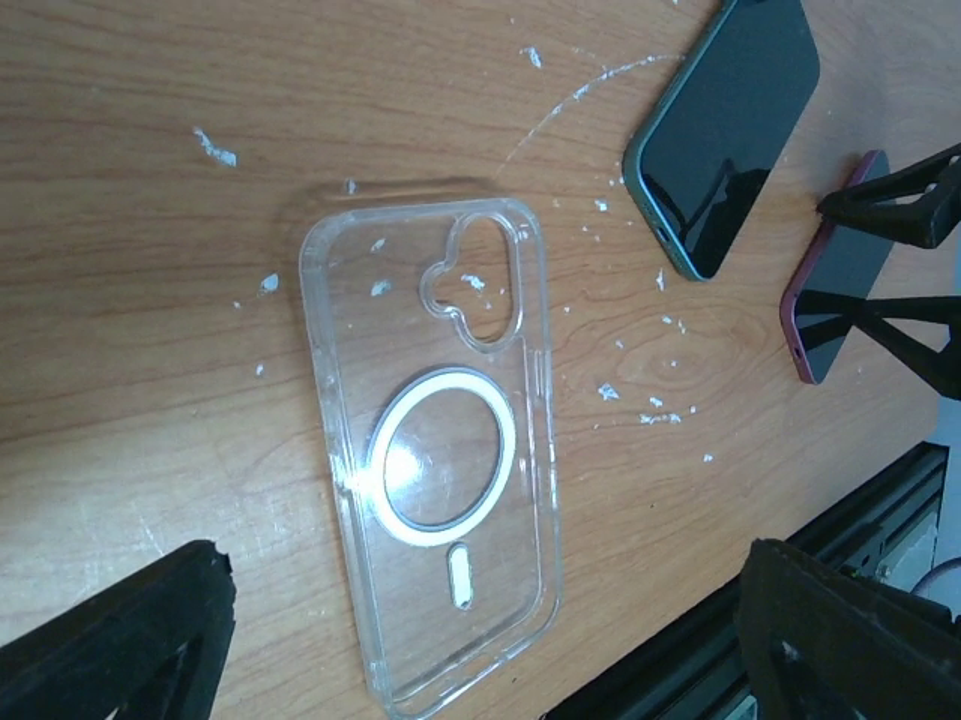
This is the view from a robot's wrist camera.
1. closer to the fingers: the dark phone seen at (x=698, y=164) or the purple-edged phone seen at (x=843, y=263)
dark phone
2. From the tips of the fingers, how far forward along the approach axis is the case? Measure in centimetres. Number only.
8.2
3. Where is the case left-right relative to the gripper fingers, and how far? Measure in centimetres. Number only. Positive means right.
-1.3
